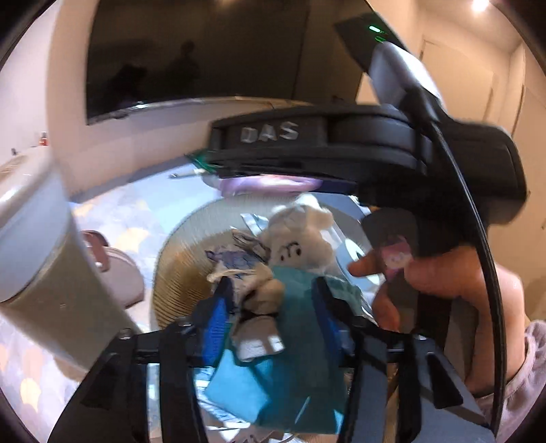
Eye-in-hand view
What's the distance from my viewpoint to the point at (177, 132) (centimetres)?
43.1 centimetres
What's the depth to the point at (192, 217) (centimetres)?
22.9 centimetres
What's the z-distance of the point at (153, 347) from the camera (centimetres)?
6.2 centimetres
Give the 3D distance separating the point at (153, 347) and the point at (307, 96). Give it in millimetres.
674 millimetres
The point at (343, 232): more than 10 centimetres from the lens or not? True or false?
True
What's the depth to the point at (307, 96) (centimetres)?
54.2 centimetres
